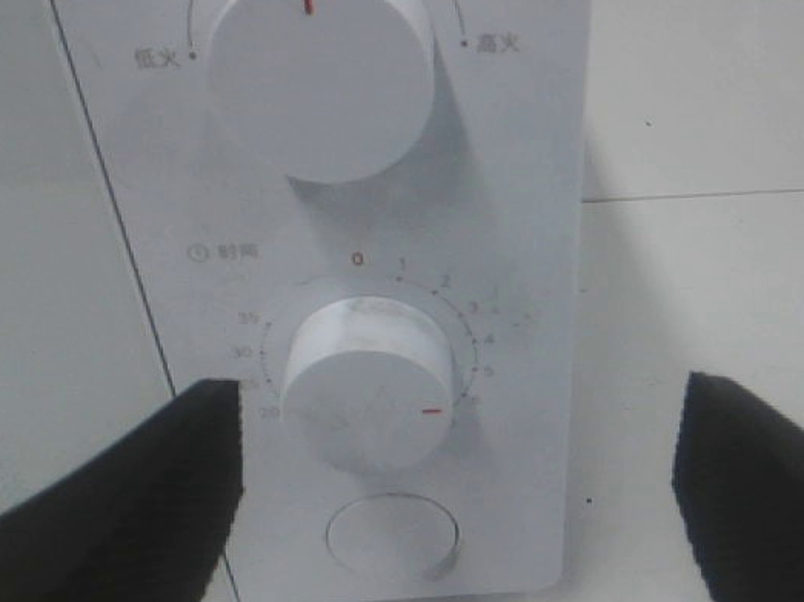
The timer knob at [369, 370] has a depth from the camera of 157 mm.
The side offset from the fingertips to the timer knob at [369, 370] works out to 18 mm to the left.
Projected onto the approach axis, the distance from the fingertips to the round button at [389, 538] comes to 65 mm.
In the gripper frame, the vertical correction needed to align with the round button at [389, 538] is 80 mm down.
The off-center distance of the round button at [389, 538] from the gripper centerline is 18 mm to the left.
